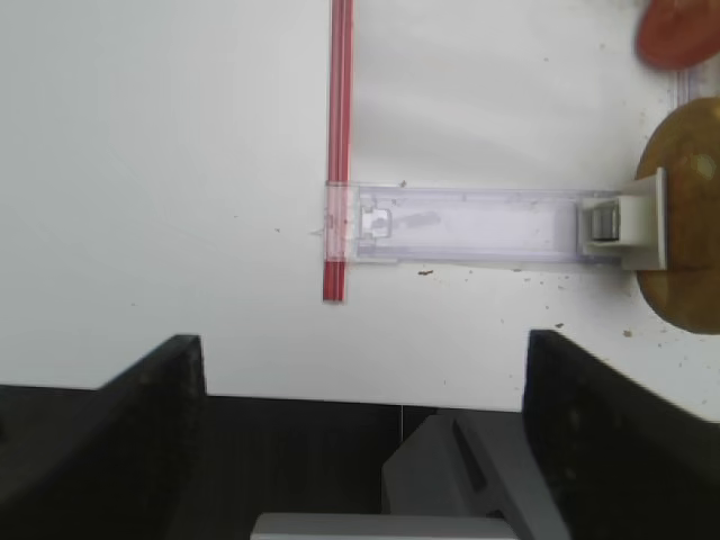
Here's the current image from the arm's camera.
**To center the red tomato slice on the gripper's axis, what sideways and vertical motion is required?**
right by 14.3 centimetres and up by 6.7 centimetres

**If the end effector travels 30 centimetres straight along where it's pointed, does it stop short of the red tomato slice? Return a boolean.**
false

